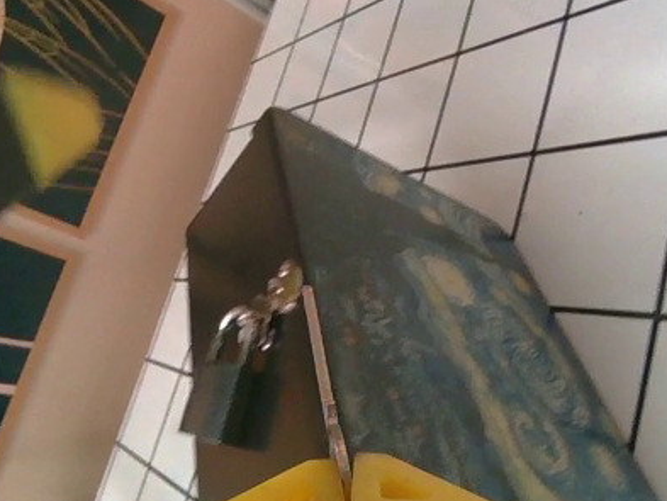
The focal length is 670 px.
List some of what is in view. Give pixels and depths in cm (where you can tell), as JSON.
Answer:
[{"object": "padlock", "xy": [238, 382], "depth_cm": 24.1}, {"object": "key", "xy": [325, 384]}]

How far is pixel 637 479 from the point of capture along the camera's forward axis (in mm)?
289

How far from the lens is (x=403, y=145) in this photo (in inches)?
21.17

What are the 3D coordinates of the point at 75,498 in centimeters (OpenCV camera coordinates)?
(-31.7, 30.4, 81.8)

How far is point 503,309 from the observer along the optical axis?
1.055 ft

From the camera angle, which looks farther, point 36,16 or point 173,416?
point 36,16

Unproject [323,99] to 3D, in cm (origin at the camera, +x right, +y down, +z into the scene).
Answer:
(-1.0, -15.3, 67.7)

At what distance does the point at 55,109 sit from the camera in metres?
0.216

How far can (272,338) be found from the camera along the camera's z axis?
0.783ft

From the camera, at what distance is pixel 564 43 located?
0.437 metres

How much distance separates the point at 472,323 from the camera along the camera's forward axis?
0.944 ft

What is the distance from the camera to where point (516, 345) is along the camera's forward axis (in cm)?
30.3

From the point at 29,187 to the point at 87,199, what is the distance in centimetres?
65.6

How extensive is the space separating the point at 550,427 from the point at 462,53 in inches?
13.29

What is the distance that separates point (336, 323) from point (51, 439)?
0.701 meters

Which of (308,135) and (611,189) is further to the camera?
(611,189)

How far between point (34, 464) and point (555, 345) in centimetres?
68.5

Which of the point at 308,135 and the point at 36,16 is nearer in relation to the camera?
the point at 308,135
